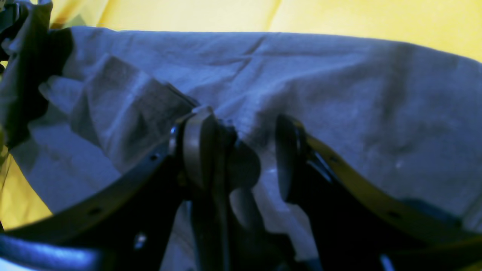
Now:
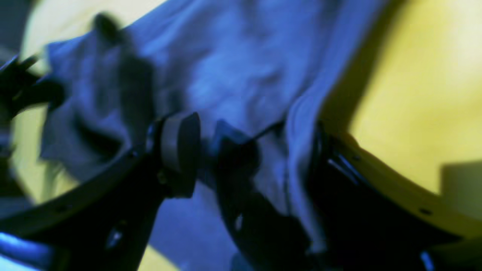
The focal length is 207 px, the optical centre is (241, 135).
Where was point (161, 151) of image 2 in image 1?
on the gripper
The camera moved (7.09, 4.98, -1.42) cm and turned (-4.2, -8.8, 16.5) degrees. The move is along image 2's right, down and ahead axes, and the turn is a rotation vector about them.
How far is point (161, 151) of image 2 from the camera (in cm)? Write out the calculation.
Same point in image 1: it moves with the camera, so can't triangulate
Estimated depth ≈ 8.5 cm
